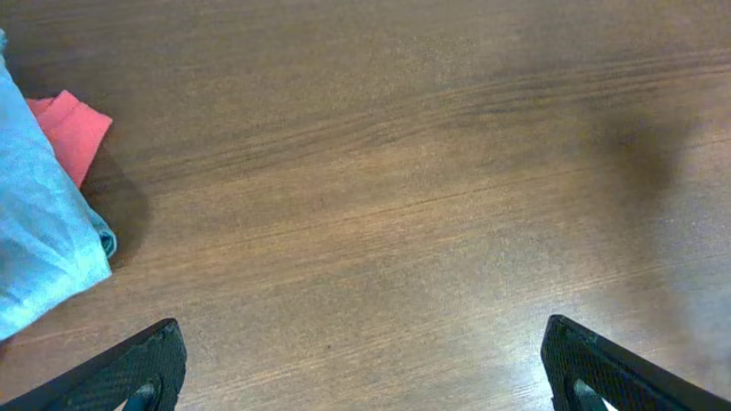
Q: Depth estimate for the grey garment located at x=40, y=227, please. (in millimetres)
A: 253
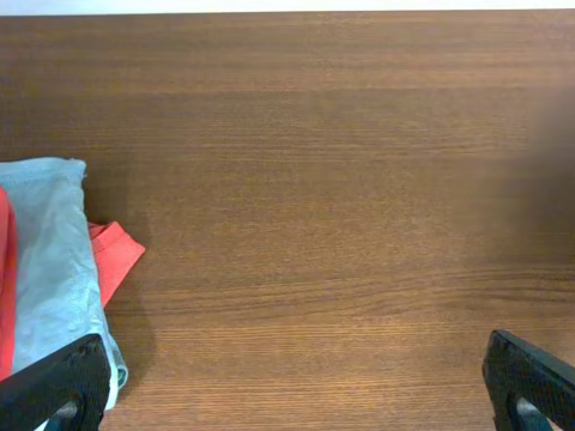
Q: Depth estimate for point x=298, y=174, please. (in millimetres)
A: 424
